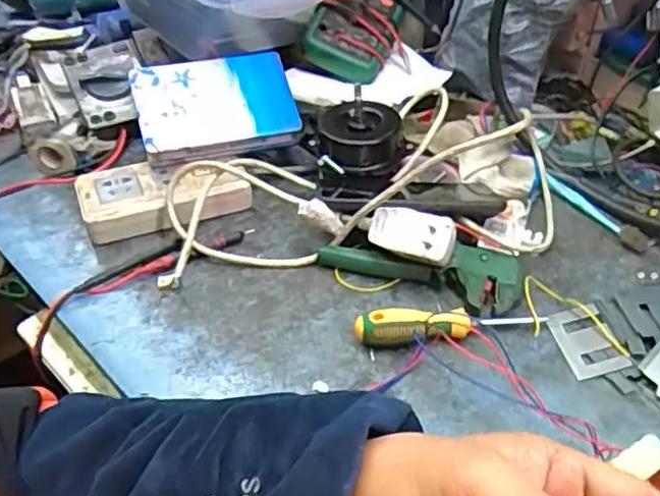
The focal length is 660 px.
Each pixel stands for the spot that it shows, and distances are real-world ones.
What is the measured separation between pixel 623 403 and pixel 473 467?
0.31 m

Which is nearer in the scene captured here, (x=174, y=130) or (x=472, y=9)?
(x=174, y=130)

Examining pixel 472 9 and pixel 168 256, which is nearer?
pixel 168 256

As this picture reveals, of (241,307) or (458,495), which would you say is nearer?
(458,495)

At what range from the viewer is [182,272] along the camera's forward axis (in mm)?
579

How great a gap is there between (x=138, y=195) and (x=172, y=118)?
3.37 inches

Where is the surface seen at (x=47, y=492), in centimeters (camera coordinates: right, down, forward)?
(-13.6, 11.8, 31.9)

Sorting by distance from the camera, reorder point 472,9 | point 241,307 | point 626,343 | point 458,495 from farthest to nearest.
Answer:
point 472,9 > point 241,307 > point 626,343 > point 458,495

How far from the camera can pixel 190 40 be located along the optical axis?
69.8 cm

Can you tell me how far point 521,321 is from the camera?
526 mm

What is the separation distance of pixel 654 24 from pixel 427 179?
0.25 m

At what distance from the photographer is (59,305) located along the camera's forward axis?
0.56 m

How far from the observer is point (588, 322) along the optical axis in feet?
1.73

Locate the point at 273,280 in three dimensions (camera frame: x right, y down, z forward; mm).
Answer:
(-48, 29, 579)

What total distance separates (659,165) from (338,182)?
33.3 centimetres

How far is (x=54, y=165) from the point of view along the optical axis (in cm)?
67.9

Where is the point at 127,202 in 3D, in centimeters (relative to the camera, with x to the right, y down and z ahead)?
(-17.9, -3.9, 60.6)

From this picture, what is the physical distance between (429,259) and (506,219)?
4.80 inches

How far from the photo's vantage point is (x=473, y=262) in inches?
22.15

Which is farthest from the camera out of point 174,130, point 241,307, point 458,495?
point 174,130

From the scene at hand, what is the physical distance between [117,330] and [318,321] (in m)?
0.16

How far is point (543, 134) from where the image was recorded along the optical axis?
2.441 feet

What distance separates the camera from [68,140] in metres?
0.67
